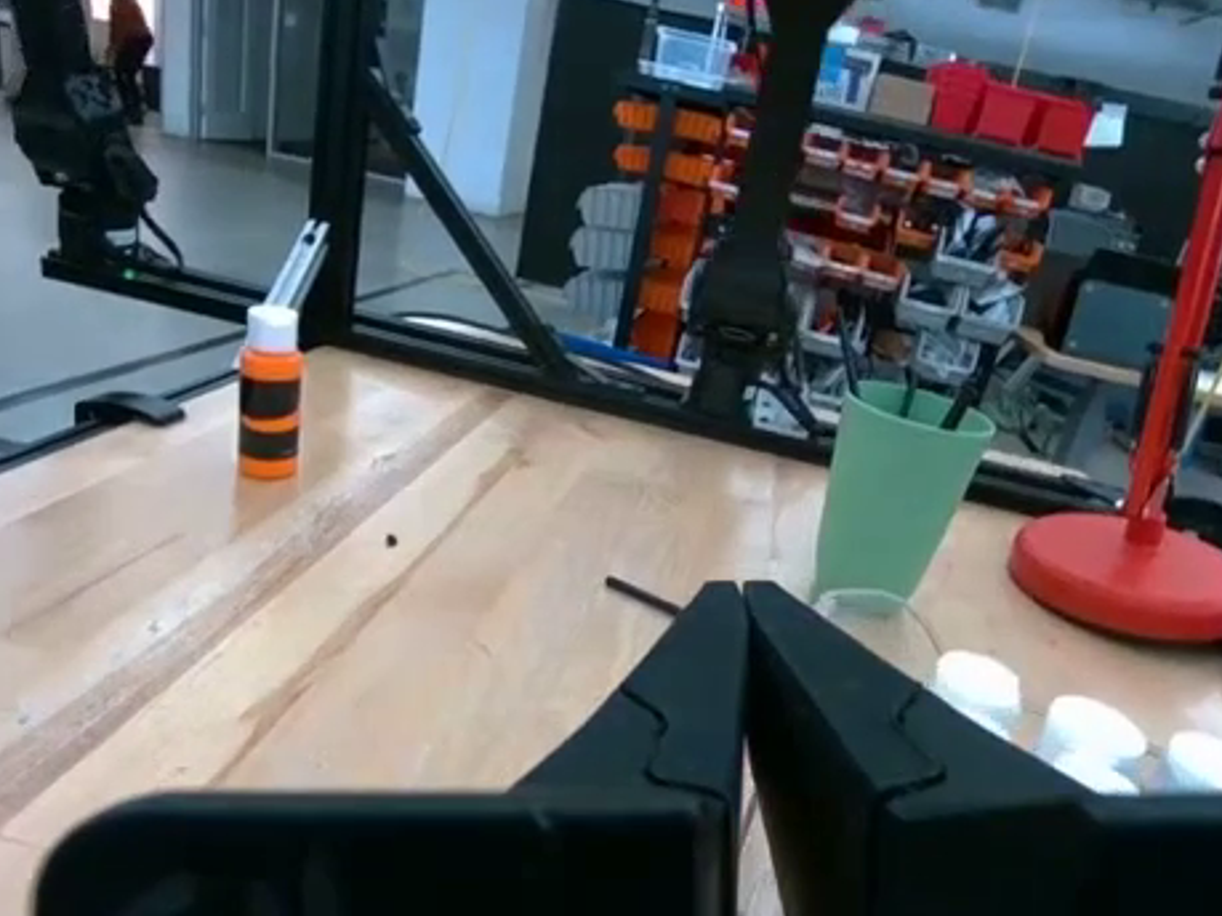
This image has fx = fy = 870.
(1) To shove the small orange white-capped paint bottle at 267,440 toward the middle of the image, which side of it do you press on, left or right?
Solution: left
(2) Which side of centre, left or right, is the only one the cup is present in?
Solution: right
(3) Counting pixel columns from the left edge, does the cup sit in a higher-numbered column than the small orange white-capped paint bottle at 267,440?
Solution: yes
